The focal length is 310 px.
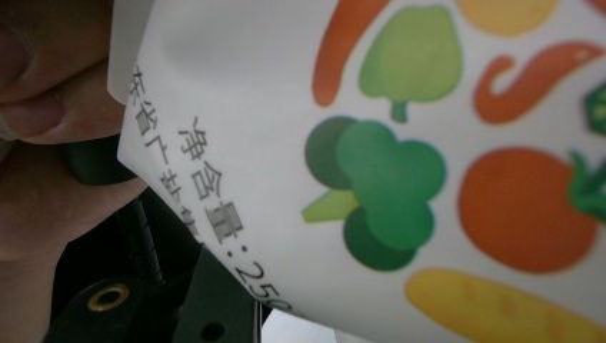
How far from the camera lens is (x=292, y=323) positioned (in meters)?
0.33
